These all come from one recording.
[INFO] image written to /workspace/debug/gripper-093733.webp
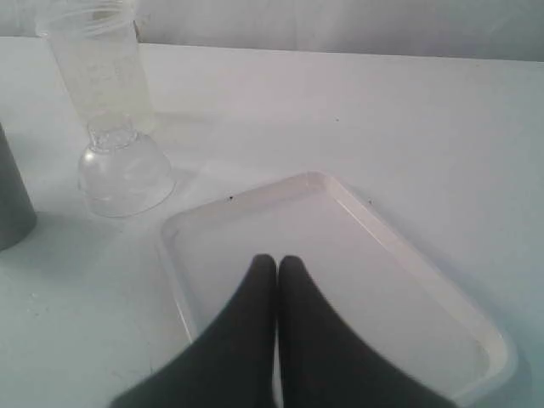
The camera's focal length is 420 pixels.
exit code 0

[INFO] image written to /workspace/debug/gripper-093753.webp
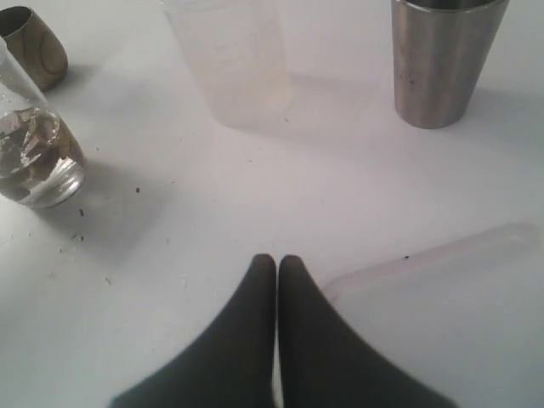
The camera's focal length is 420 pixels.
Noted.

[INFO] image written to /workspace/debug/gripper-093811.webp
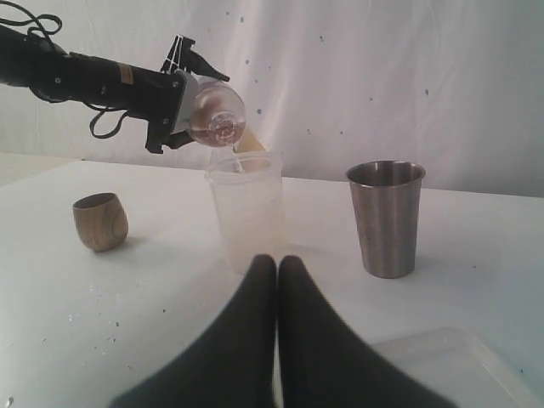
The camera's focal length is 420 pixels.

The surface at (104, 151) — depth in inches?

around 50.7 in

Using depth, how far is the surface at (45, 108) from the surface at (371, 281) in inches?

around 49.1 in

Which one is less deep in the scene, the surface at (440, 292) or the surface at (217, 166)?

the surface at (440, 292)

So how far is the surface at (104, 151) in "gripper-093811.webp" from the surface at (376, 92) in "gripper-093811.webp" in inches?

around 34.6 in

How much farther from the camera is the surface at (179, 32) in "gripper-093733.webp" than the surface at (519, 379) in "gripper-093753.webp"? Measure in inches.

23.8 in

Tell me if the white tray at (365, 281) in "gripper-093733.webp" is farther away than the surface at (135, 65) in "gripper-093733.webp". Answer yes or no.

no

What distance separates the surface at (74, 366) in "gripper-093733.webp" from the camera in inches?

around 10.9 in

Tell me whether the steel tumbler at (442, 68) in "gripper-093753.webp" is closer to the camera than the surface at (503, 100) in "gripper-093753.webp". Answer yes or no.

yes

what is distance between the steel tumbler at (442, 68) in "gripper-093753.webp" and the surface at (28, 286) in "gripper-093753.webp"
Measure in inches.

around 14.6 in

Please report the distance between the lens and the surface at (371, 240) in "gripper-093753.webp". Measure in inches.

around 12.4 in

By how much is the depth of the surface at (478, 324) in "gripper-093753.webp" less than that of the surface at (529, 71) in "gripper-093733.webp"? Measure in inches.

13.9 in

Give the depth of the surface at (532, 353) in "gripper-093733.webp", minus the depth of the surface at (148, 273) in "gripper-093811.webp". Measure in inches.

-13.4 in

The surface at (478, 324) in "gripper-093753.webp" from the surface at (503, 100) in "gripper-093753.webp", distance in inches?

around 8.2 in

